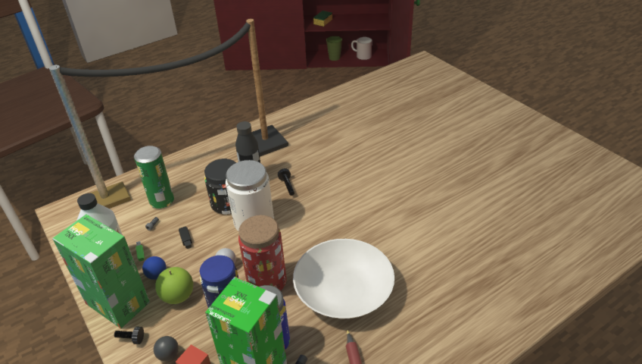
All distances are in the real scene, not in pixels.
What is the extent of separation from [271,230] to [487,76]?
2.160m

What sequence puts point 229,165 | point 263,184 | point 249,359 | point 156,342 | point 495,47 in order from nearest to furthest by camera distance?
1. point 249,359
2. point 156,342
3. point 263,184
4. point 229,165
5. point 495,47

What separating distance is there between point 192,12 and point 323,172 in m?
2.609

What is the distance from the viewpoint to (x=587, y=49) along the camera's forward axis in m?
2.963

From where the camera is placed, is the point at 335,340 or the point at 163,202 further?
the point at 163,202

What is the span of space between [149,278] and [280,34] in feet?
6.535

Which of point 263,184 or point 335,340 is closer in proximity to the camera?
point 335,340

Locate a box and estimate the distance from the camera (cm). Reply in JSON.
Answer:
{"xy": [102, 269], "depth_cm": 88.0}

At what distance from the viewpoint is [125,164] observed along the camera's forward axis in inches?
93.43

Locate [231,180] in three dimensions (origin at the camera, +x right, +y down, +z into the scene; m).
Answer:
(-0.168, -0.004, 1.048)

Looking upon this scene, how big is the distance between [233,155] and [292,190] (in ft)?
0.696

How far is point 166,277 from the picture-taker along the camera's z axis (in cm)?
97.3

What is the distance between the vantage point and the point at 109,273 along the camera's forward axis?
0.896m

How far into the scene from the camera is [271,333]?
30.87 inches

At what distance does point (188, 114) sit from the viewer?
8.686 ft

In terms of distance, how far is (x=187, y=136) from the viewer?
98.95 inches

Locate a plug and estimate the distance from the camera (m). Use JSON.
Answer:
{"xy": [185, 236], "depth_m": 1.109}

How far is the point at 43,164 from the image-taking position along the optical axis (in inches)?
94.30

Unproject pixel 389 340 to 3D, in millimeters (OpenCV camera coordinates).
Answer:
(114, 263, 928)
